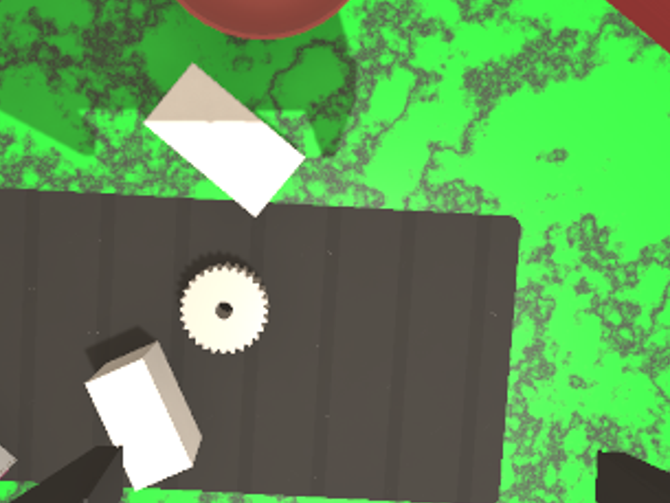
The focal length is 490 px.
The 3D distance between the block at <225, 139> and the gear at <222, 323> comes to 119 millimeters.
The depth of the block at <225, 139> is 303 millimeters.
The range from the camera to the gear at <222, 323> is 316 millimeters.
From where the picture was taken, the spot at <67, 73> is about 310 millimeters away.
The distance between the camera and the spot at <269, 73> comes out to 328 millimeters.
